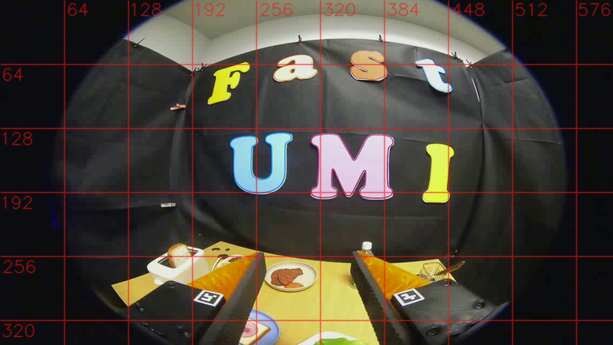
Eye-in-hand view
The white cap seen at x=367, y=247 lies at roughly forty-six centimetres from the camera.
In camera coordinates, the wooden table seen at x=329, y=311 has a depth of thirty-six centimetres.
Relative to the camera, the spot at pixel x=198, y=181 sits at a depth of ninety-four centimetres.
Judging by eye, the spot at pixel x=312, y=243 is seventy-six centimetres from the camera.
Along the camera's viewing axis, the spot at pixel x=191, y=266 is thirty-seven centimetres out.
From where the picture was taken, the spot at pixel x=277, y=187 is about eighty-one centimetres away.
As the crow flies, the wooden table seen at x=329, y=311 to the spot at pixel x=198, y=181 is one hundred one centimetres.
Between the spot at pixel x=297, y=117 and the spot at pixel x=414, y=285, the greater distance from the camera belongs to the spot at pixel x=297, y=117.
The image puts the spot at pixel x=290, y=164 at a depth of eighty centimetres.
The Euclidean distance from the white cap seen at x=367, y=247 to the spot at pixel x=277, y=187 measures fifty centimetres.
